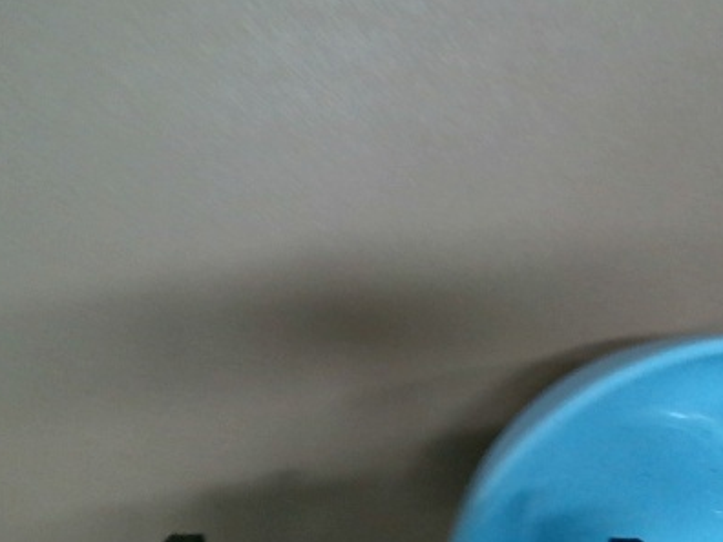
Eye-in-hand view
From the viewpoint of this photo, the spot at pixel (x=125, y=112) is 18.6 centimeters away.
The estimated depth of the spot at pixel (x=110, y=280) from the camera is 19.2 centimeters.
Seen from the camera, the spot at pixel (x=137, y=218) lies at a depth of 18.9 centimeters.
In the real scene, the spot at pixel (x=137, y=218) and the spot at pixel (x=110, y=280) are separated by 1.8 centimeters, point to point.
The spot at pixel (x=210, y=384) appears at a camera distance of 19.5 centimeters.
